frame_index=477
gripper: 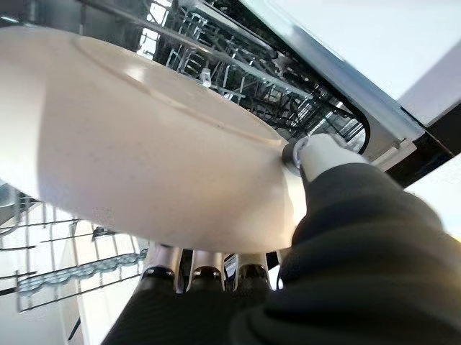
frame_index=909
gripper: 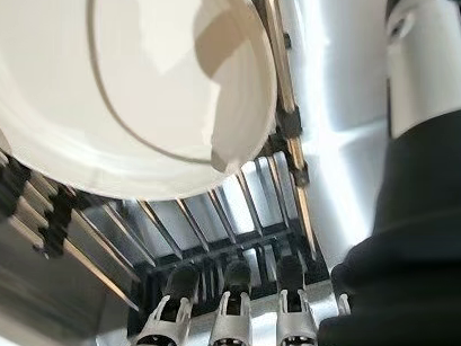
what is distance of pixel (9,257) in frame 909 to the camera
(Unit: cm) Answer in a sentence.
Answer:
It's roughly 24.1 centimeters from the lens.
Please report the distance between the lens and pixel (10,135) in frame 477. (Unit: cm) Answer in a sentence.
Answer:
It's roughly 6.8 centimeters from the lens.
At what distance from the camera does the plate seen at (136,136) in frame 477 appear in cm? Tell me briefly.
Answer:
Roughly 7.4 centimeters from the viewpoint.
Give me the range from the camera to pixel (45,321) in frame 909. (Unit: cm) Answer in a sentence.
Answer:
The depth is 27.4 centimeters.
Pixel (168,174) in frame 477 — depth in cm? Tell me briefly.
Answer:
Close to 7.6 centimeters.
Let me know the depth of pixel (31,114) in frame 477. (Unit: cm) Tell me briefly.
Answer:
Roughly 6.9 centimeters from the viewpoint.
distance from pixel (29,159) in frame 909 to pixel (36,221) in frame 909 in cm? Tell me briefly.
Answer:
About 4.1 centimeters apart.
